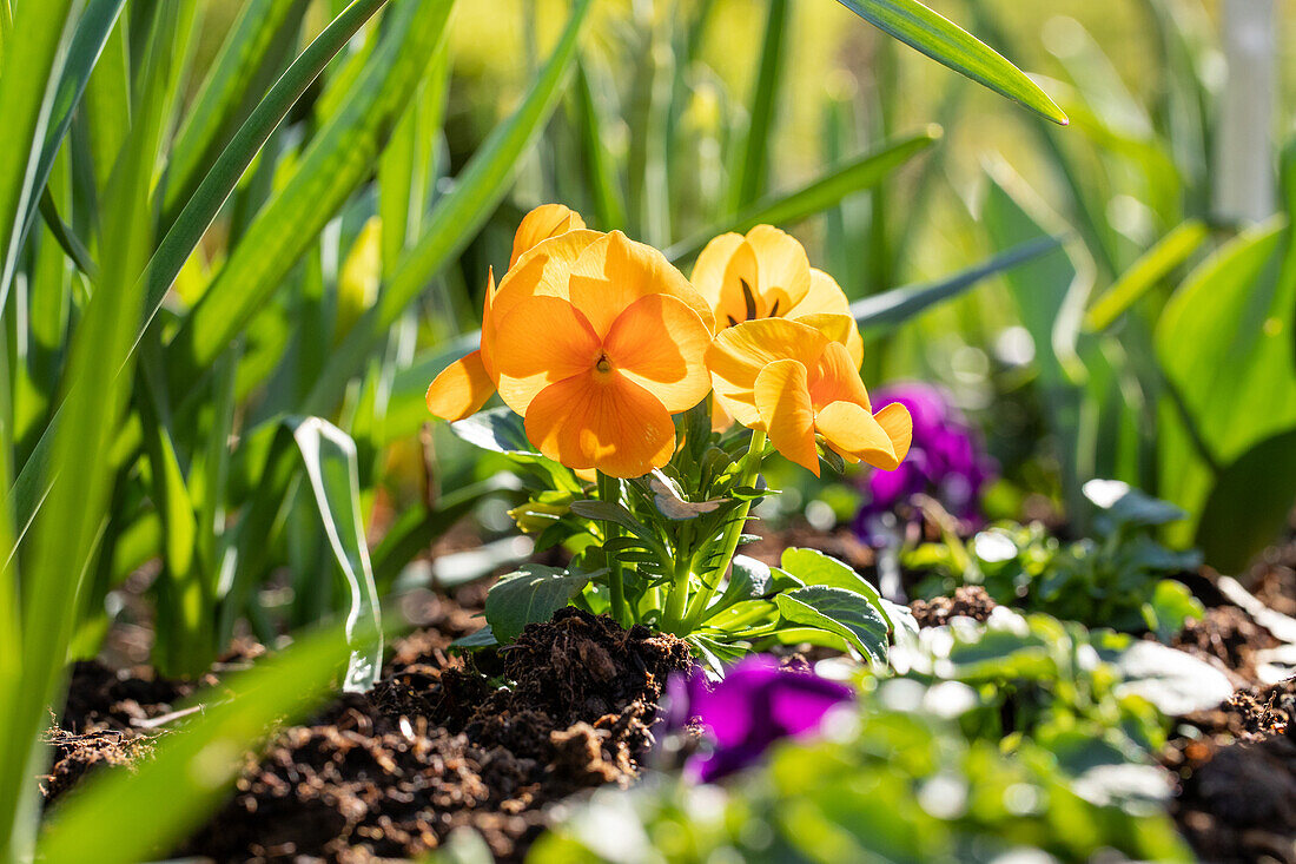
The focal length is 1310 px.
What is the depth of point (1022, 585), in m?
0.434
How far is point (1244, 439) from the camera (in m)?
0.548
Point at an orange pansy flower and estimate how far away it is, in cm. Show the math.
Position in the image: (600, 351)
Edges: (567, 235), (634, 476)
Span in pixels = √((634 - 567)² + (476 - 235)²) = 250 px
Physical span ≈ 5.9 cm
Distance = focal length · physical span / span in pixels = 1310 · 5.9 / 250 = 30.9 cm
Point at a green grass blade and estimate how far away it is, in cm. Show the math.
Position in the image: (817, 191)
Edges: (666, 256), (941, 133)
Span in pixels = √((941 - 666)² + (256 - 133)²) = 301 px
Physical span ≈ 11.2 cm
Distance = focal length · physical span / span in pixels = 1310 · 11.2 / 301 = 48.7 cm
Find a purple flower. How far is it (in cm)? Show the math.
Position in the image: (749, 711)
Edges: (670, 725), (847, 686)
Span in pixels = √((847 - 670)² + (725 - 686)²) = 181 px
Physical span ≈ 3.8 cm
Distance = focal length · physical span / span in pixels = 1310 · 3.8 / 181 = 27.5 cm
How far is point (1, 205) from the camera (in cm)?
31.1
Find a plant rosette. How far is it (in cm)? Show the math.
Position in the image: (669, 434)
Edges: (521, 223), (871, 659)
Span in pixels = √((871 - 521)² + (659 - 223)²) = 559 px
Physical span ≈ 13.9 cm
Distance = focal length · physical span / span in pixels = 1310 · 13.9 / 559 = 32.6 cm
